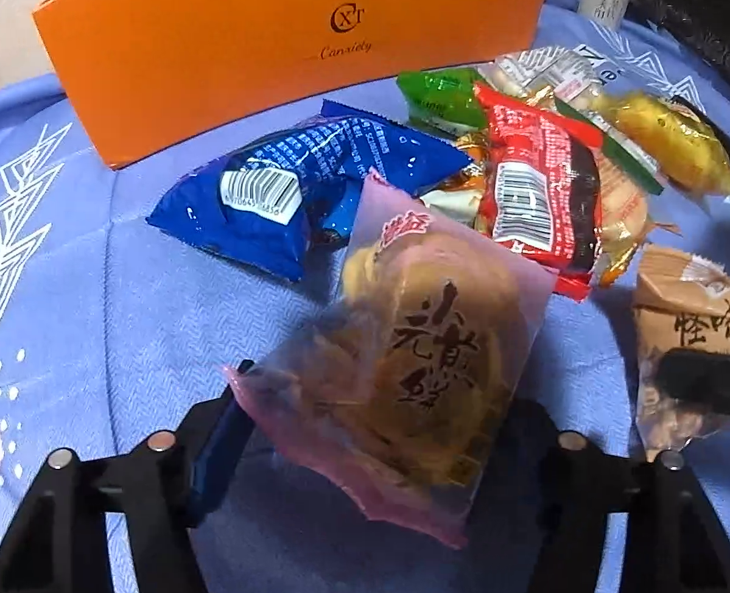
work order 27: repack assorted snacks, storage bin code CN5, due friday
What is the depth value of the pink pastry packet located at column 409, row 360 (meters)? Leave out the unit.
0.091
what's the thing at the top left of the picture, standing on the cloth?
it's an orange box with dark lettering on it.
Is the spot at column 589, row 90 farther from the camera than the spot at column 444, row 488, or is it the other way around?
spot at column 589, row 90
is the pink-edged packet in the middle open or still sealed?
it looks still sealed.
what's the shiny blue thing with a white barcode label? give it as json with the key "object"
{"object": "blue snack packet"}
How much distance separates the camera from the spot at column 425, row 442 (meters)? Leave out the unit.
0.088
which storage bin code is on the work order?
bin code CN5
